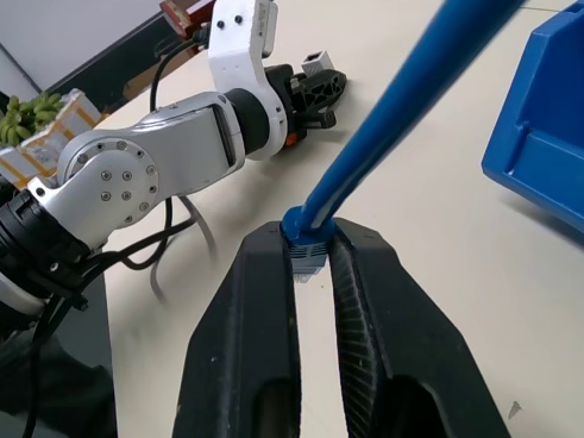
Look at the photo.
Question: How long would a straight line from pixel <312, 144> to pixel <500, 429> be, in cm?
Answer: Roughly 31.9cm in a straight line.

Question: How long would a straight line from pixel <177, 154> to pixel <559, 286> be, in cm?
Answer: Roughly 21.0cm in a straight line.

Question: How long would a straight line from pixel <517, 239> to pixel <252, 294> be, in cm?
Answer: Roughly 19.0cm in a straight line.

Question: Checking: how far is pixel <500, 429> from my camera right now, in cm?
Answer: Maybe 5.7cm.

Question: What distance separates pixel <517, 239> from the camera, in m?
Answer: 0.224m or so.

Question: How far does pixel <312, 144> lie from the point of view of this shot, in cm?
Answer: That's 36.6cm.

